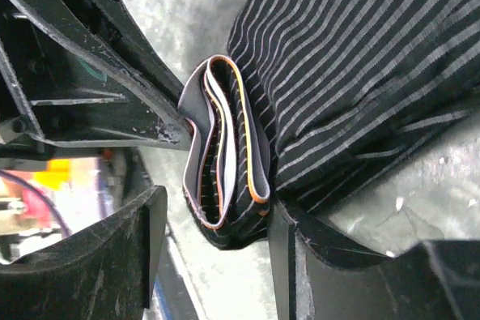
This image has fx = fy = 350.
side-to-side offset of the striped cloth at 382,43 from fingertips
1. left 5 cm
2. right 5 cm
2
